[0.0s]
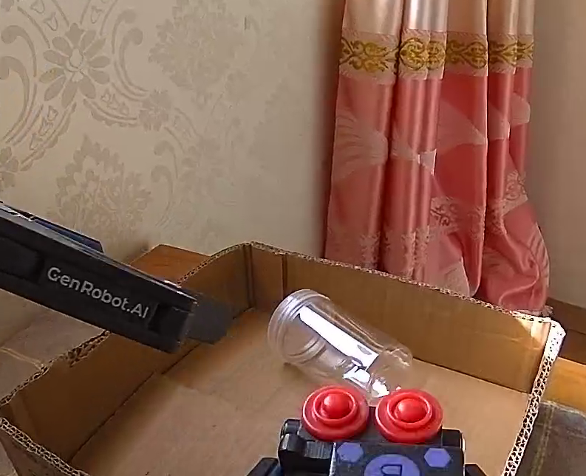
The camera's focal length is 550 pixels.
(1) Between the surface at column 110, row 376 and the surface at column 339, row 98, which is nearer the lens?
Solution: The surface at column 110, row 376.
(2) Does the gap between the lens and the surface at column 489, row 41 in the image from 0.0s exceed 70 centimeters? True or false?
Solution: True.
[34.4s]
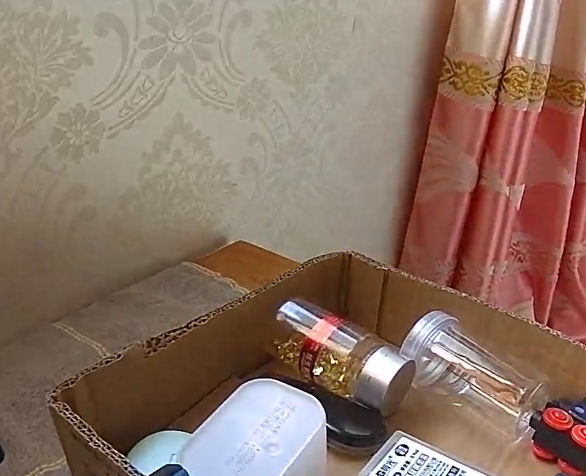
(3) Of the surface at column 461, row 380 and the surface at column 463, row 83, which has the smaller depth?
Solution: The surface at column 461, row 380.
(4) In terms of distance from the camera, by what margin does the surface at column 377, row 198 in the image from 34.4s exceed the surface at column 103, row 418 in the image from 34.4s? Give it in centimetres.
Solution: Roughly 58.4 centimeters.
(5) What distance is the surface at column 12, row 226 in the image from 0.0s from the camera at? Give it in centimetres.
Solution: Roughly 14.7 centimeters.
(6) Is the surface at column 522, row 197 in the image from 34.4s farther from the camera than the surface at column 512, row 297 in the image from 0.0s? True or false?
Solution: False.
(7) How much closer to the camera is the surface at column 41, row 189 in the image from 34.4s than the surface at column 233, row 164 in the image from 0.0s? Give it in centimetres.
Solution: 33.3 centimeters.
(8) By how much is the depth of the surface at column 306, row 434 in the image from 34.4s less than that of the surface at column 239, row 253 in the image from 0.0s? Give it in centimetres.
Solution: 23.9 centimeters.
